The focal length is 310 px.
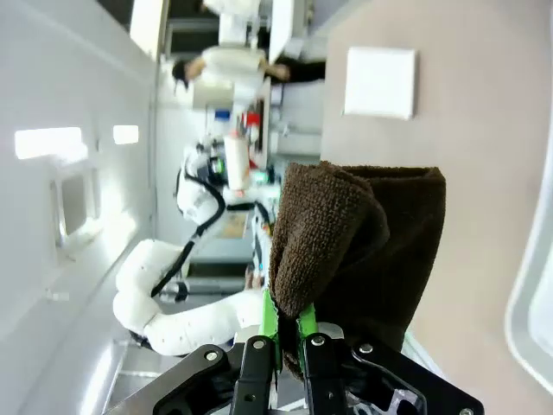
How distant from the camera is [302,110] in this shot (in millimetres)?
3239

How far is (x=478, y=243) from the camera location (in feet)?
1.096

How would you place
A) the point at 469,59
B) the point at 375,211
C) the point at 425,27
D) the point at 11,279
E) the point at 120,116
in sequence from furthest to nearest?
1. the point at 120,116
2. the point at 11,279
3. the point at 425,27
4. the point at 469,59
5. the point at 375,211

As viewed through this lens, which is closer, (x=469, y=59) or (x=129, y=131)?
(x=469, y=59)

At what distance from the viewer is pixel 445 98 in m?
0.382

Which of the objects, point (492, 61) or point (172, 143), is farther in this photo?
point (172, 143)

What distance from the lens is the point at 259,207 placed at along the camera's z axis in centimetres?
263.5

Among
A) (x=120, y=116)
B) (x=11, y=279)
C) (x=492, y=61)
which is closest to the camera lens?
(x=492, y=61)

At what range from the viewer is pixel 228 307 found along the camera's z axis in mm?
763

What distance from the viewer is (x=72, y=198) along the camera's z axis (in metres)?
2.585

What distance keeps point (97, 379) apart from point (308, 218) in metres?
3.687

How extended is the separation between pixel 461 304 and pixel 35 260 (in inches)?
103.31

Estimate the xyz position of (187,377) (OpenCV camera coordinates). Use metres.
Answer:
(-0.027, 0.050, 0.085)

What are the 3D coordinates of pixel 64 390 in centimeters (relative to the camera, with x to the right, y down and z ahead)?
(-185.6, 154.2, 199.6)

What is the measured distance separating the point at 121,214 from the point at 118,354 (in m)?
1.878

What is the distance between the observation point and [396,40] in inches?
19.34

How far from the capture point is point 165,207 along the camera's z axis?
5820 millimetres

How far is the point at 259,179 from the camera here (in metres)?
2.468

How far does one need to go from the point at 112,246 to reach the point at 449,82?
161.27 inches

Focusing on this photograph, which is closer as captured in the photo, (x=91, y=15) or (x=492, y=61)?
(x=492, y=61)

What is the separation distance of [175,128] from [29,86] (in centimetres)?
403.4

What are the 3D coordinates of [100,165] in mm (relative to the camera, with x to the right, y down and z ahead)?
(-2048, -560, 3260)

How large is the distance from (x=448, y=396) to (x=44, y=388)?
2.807 meters
